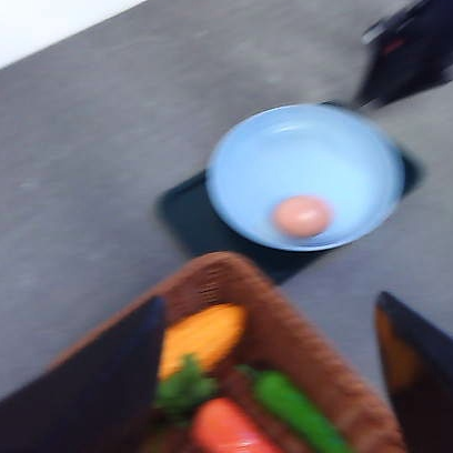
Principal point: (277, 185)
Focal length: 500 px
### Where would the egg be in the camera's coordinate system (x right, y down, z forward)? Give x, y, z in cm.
(2.5, 3.3, 52.5)

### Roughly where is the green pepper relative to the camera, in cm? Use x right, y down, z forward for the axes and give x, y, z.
(-0.2, 16.1, 39.7)

